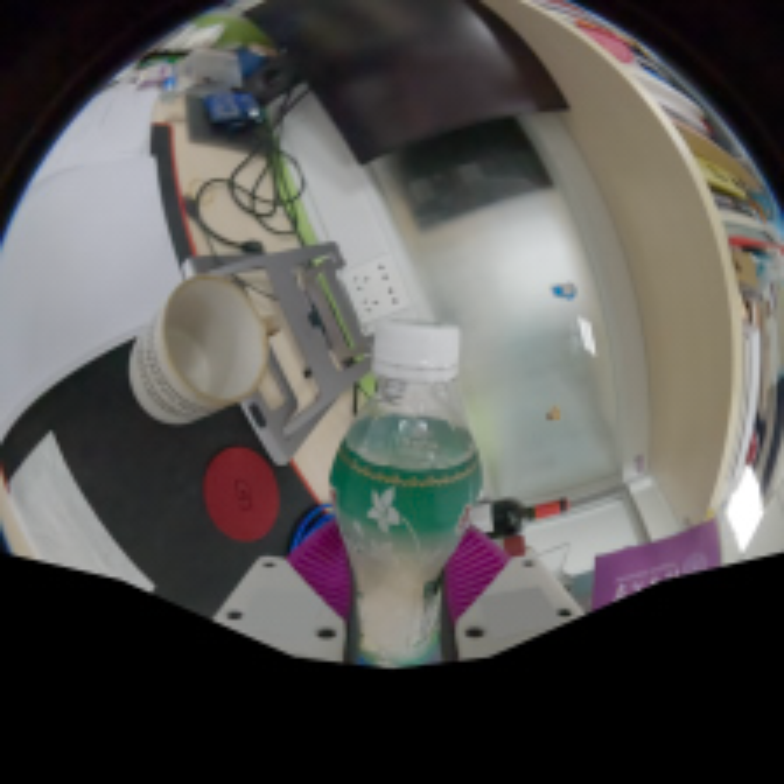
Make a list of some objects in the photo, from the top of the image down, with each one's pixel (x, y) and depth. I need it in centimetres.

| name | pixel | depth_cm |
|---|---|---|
| white power strip | [376, 292] | 42.8 |
| gray laptop stand | [316, 309] | 39.8 |
| paper cup | [208, 351] | 22.1 |
| red round coaster | [239, 488] | 23.7 |

